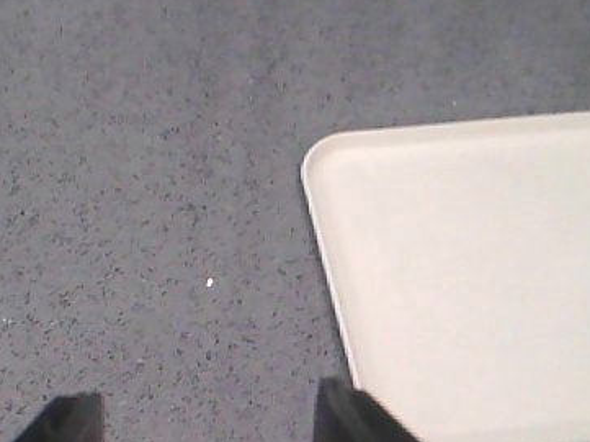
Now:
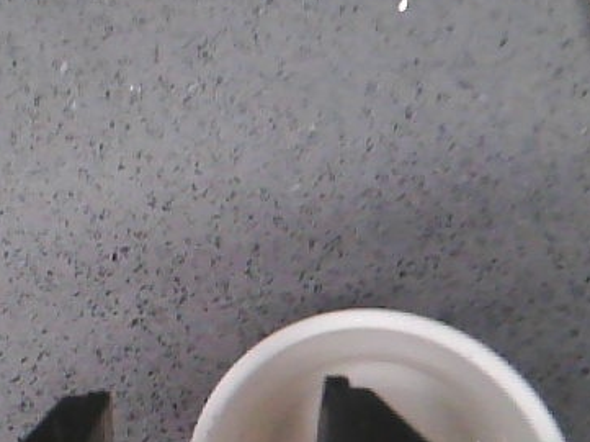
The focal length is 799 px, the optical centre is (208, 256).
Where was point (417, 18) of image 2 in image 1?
[218, 292]
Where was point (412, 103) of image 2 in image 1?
[211, 349]
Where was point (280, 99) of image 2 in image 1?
[117, 337]
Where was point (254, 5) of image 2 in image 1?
[105, 271]
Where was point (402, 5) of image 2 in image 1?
[209, 283]
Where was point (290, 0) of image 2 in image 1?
[131, 271]
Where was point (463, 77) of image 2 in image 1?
[247, 335]
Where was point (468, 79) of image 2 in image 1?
[250, 336]
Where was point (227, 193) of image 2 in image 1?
hidden
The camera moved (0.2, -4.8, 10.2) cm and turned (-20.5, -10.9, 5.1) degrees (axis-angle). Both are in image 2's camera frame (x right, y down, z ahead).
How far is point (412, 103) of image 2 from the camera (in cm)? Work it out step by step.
Same point in image 1: (211, 349)
Lens distortion: small
Corrected for the turn = (211, 349) rotated by (20.5, 10.9, -5.1) degrees = (364, 49)
Disparity in y = 49 − 103 = -54 px
Pixels from centre = 49 − 256 = -207 px
Depth = (focal length × move down − pixels from centre × move ahead) / disparity = (799 × (-4.8) − (-207) × 10.2) / (-54) = (-3835.2 − (-2111.4)) / (-54) = -1723.8 / (-54) = 31.9 cm
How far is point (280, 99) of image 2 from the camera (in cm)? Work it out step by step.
Same point in image 1: (117, 337)
Lens distortion: small
Corrected for the turn = (117, 337) rotated by (20.5, 10.9, -5.1) degrees = (265, 47)
Disparity in y = 47 − 99 = -52 px
Pixels from centre = 47 − 256 = -209 px
Depth = (focal length × move down − pixels from centre × move ahead) / disparity = (799 × (-4.8) − (-209) × 10.2) / (-52) = (-3835.2 − (-2131.8)) / (-52) = -1703.4 / (-52) = 32.8 cm
